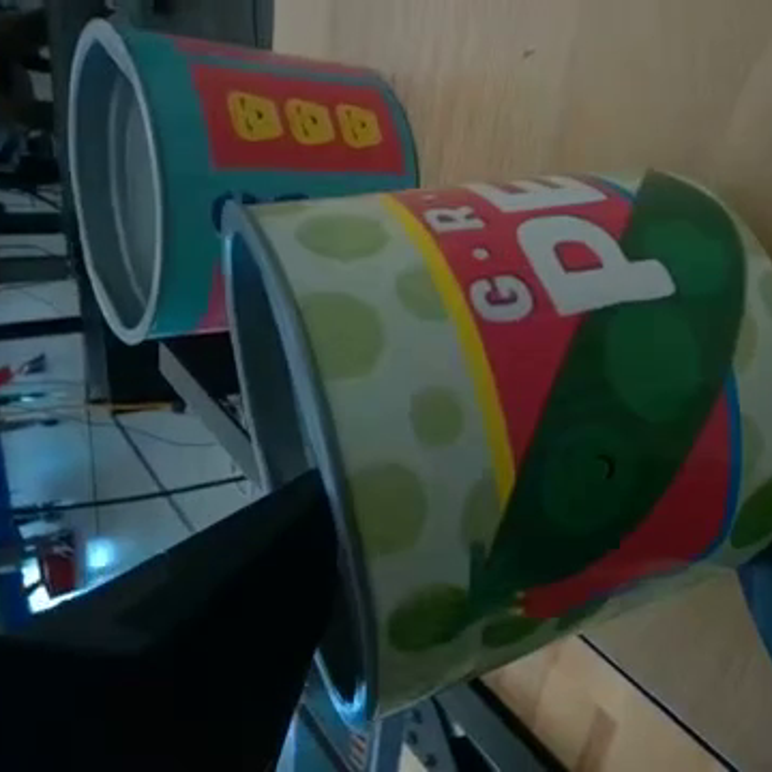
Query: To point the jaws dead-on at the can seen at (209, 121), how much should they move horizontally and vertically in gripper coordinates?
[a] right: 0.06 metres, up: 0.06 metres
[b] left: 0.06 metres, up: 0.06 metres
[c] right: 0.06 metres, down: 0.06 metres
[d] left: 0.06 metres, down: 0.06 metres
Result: [b]
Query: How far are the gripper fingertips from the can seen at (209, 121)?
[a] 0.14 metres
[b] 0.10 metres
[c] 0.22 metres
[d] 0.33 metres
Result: [b]
